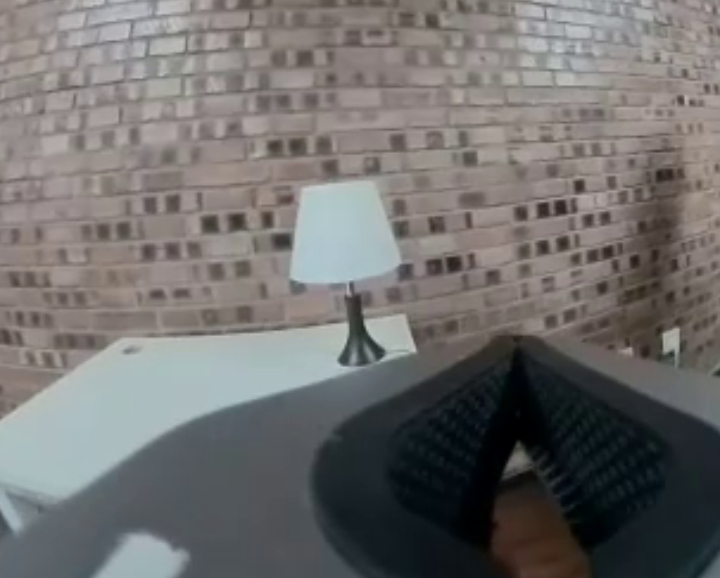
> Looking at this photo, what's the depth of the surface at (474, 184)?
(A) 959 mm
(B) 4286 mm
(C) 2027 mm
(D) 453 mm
(A)
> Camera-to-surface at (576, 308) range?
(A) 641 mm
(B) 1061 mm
(B)
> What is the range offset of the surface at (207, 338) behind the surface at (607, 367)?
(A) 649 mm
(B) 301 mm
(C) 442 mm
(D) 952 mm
(D)
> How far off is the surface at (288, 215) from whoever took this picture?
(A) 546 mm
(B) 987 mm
(B)
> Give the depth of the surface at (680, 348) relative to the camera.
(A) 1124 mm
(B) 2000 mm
(A)
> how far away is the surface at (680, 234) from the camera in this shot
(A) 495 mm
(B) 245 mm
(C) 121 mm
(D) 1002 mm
(D)
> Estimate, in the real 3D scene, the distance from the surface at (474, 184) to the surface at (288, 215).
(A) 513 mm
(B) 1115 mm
(A)
